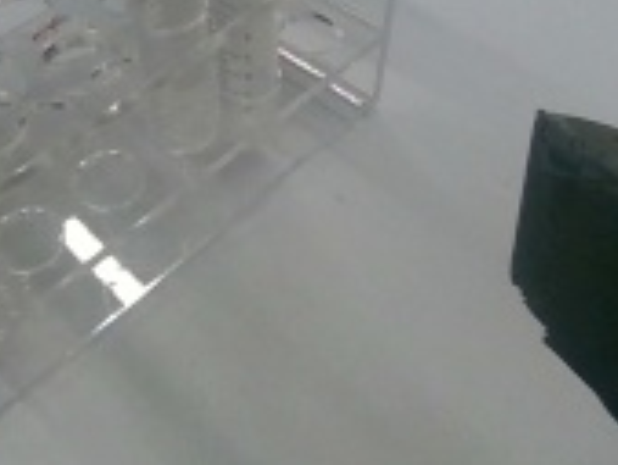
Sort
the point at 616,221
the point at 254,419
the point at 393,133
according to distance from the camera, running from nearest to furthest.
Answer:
1. the point at 616,221
2. the point at 254,419
3. the point at 393,133

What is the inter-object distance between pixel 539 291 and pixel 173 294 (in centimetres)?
12.1

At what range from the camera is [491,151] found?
0.239 metres

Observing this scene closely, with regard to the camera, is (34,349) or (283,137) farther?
(283,137)

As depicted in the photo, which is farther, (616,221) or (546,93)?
(546,93)

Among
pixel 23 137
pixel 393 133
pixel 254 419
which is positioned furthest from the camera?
pixel 393 133

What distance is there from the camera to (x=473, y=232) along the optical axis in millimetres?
222

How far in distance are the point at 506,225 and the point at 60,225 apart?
11.9 centimetres

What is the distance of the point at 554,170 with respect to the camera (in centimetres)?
9.7

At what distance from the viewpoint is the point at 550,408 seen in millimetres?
193

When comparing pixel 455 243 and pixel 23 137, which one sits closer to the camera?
pixel 23 137

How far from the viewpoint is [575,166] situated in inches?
3.68

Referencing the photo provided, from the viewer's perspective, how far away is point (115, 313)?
0.659 ft

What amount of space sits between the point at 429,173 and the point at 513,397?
0.223 ft

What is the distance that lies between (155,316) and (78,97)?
0.070m

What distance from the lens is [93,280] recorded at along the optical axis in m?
0.204

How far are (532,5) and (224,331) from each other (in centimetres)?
16.1

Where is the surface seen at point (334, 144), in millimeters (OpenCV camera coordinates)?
(7, -26, 237)

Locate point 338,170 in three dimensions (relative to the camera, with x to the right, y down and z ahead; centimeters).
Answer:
(0.8, -1.8, 23.2)

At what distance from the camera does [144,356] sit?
0.194 meters

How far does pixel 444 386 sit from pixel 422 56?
0.114 metres

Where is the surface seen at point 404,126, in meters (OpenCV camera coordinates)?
(0.028, -0.032, 0.243)

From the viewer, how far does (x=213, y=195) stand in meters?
0.223
